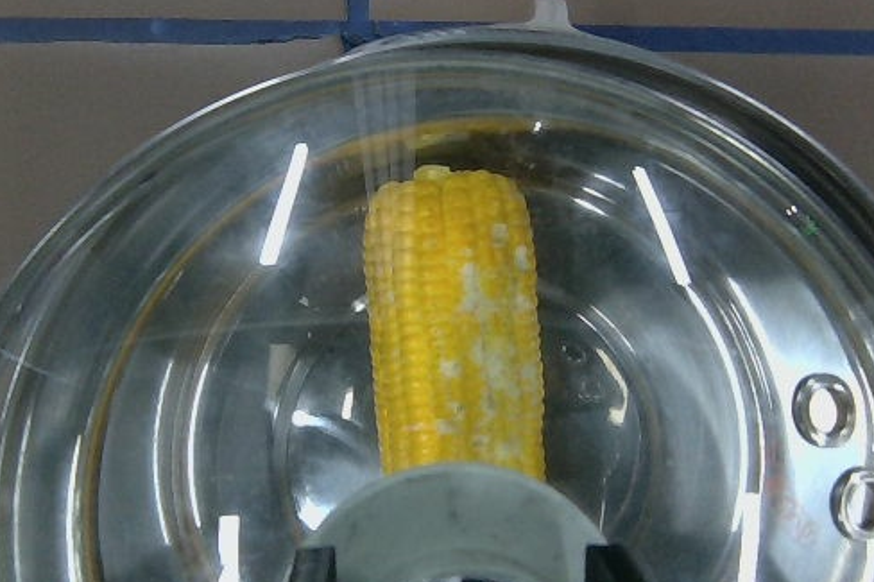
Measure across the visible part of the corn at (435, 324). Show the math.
Physical size ≈ 4.8 cm
Edge pixels: (372, 329), (536, 318)
Size in pixels = √((536 - 372)² + (329 - 318)²) = 164 px
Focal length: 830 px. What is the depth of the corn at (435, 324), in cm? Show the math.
Depth = focal length × physical size / size in pixels = 830 × 4.8 / 164 = 24.3 cm
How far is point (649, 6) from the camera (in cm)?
32.5
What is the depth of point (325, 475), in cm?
24.6
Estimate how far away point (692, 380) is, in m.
0.242
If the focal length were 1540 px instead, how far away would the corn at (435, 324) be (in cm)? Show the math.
Depth = focal length × physical size / size in pixels = 1540 × 4.8 / 164 = 45.1 cm
